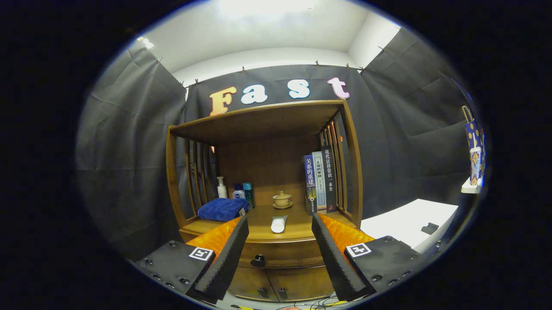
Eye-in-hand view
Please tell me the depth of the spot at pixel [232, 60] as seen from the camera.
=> Approximately 105.6 centimeters.
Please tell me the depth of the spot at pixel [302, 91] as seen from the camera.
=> Approximately 91.6 centimeters.
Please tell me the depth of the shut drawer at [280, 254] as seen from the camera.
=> Approximately 30.9 centimeters.
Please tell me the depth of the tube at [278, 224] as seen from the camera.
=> Approximately 36.3 centimeters.
